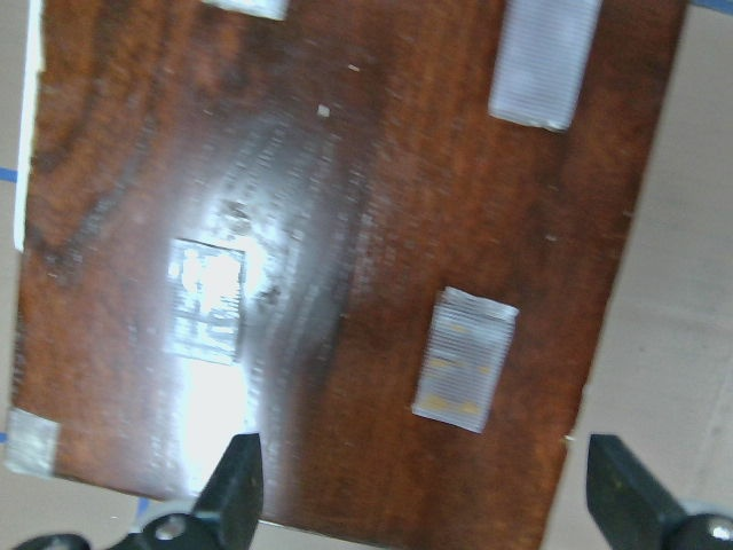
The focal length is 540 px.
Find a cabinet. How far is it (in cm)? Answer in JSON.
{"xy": [333, 229], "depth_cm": 22.8}
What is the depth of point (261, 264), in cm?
23.0
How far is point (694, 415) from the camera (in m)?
0.46
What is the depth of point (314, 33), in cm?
21.6
